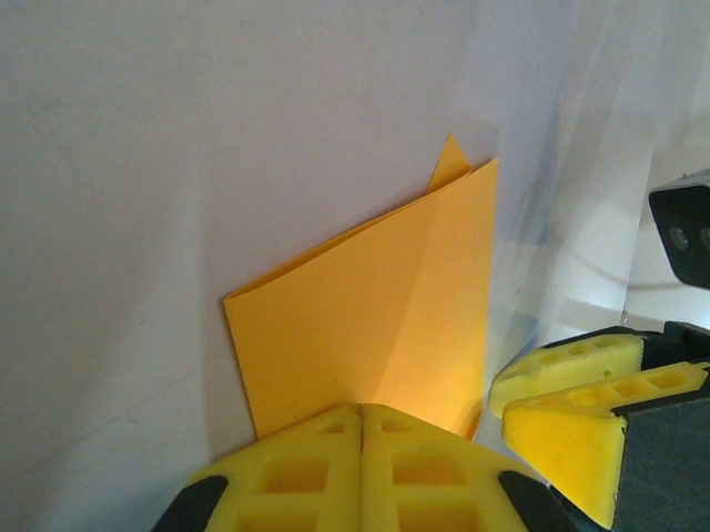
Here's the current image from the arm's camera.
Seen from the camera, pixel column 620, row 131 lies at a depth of 11 in.
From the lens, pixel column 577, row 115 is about 8 in away.
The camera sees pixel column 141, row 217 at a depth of 2 in.
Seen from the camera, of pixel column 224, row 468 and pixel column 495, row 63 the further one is pixel column 495, row 63.
